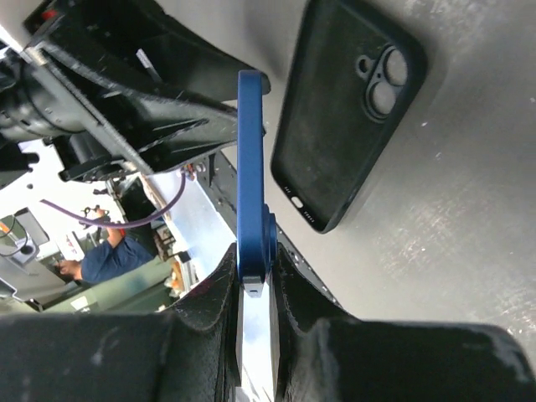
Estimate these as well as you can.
**Question:** dist the case seen at (347,108) to the phone seen at (250,167)?
Options: 0.655 meters | 0.355 meters | 0.193 meters | 0.105 meters
**Answer:** 0.105 meters

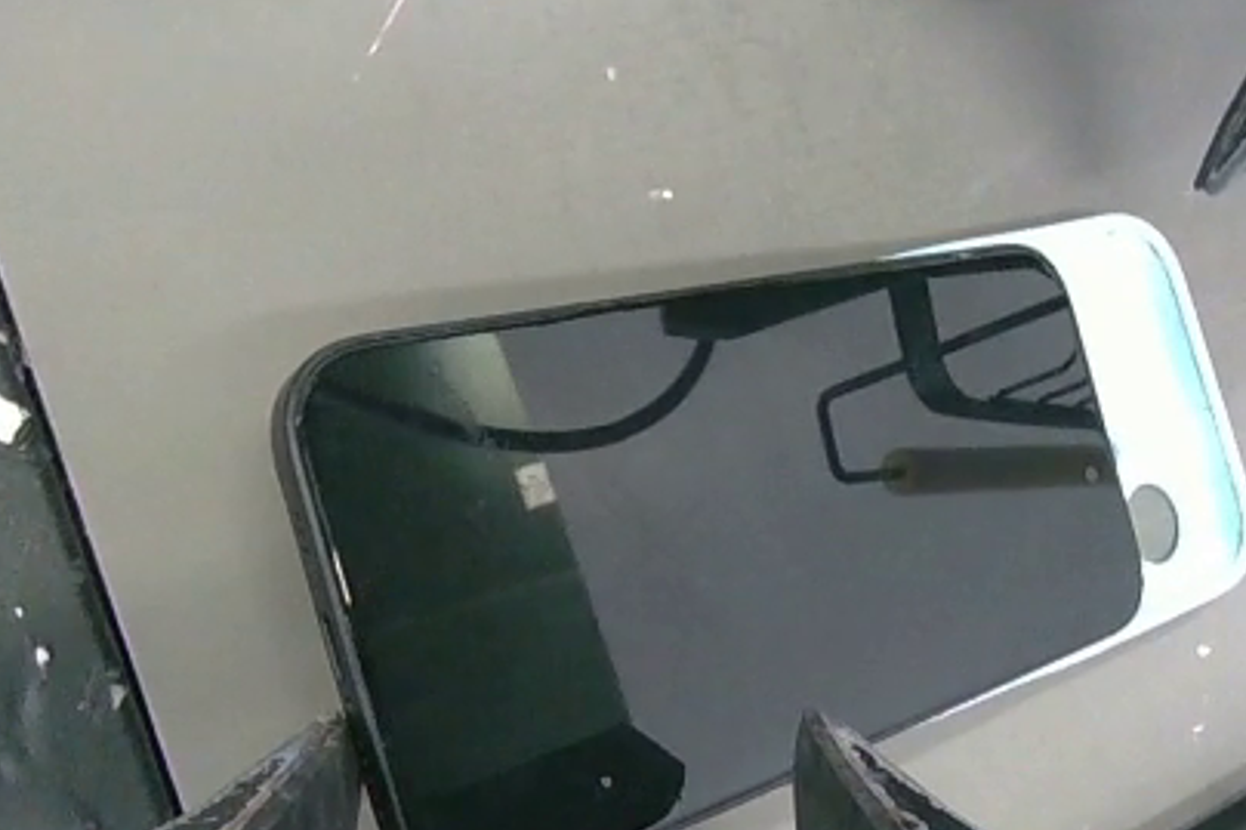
**Question:** dist the black phone seen at (704,560) to the light blue phone case seen at (1192,498)?
Options: 0.034 meters | 0.018 meters | 0.118 meters | 0.063 meters
**Answer:** 0.118 meters

